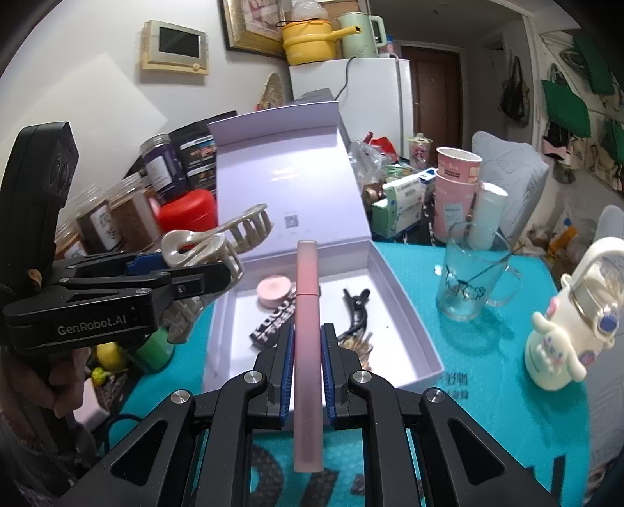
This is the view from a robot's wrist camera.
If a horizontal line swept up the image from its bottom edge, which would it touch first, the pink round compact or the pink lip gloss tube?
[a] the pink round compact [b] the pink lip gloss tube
b
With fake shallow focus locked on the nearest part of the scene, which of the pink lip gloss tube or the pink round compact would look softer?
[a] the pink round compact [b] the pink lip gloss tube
a
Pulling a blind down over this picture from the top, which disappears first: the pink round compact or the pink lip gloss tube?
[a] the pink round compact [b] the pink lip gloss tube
a
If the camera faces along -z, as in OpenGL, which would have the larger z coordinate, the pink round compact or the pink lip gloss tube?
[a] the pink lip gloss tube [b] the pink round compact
a
